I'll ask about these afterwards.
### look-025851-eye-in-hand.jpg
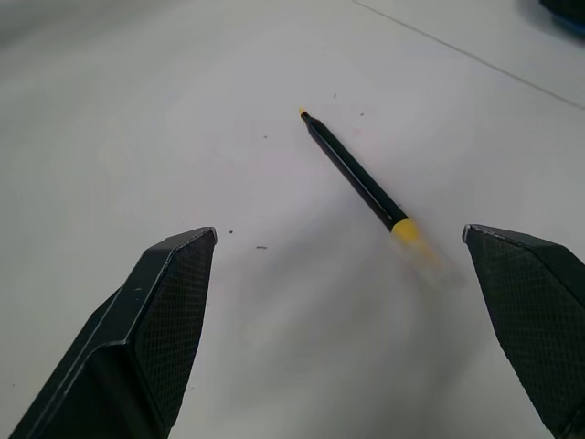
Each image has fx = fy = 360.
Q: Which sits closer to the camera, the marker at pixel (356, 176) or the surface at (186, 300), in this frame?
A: I'd say the surface at (186, 300).
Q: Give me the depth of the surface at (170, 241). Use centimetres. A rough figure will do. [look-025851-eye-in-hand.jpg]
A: 8 centimetres, roughly.
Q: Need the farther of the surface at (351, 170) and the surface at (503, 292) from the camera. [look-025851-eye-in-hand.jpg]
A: The surface at (351, 170), it's more distant.
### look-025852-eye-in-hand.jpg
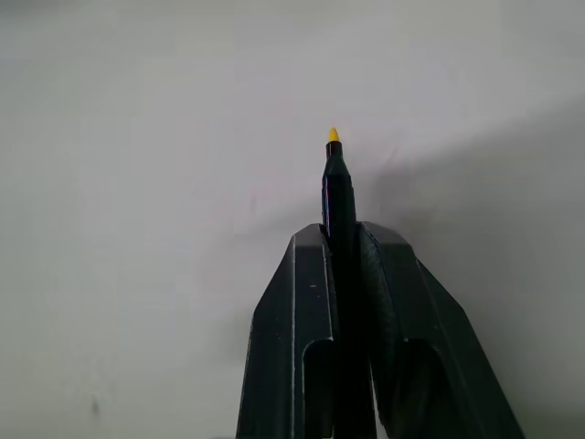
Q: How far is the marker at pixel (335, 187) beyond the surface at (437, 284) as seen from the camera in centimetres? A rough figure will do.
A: That's about 3 centimetres.
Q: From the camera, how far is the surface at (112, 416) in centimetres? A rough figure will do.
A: The surface at (112, 416) sits about 12 centimetres away.
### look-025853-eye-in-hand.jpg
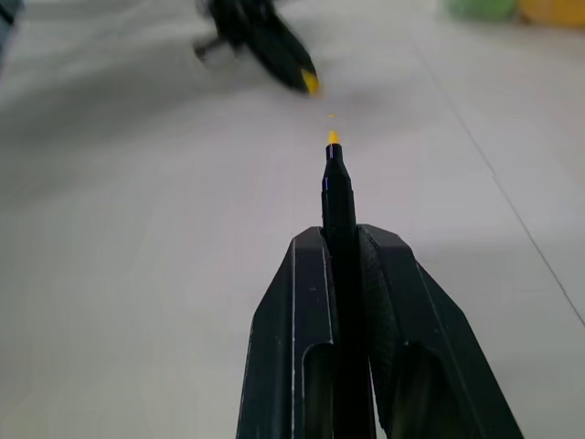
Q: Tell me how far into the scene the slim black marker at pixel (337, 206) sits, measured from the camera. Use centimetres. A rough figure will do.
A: Its depth is about 10 centimetres.
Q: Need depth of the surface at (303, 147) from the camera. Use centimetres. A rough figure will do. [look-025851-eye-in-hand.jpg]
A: The depth is 23 centimetres.
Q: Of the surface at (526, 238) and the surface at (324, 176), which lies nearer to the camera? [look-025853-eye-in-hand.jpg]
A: The surface at (324, 176) is closer.
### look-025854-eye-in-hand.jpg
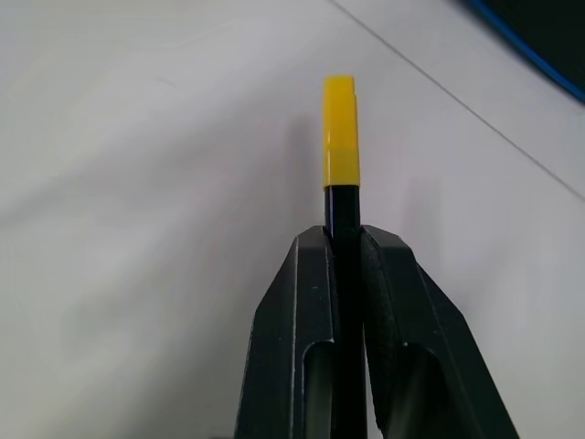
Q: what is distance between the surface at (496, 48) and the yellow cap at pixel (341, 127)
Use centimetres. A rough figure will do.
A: Looks like 19 centimetres.
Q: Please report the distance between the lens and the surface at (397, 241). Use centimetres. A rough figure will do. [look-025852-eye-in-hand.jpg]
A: 7 centimetres from the camera.
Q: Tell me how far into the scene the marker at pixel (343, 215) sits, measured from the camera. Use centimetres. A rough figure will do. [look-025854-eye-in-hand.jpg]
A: The depth is 9 centimetres.
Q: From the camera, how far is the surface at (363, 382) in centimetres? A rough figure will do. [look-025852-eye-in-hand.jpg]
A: Roughly 7 centimetres.
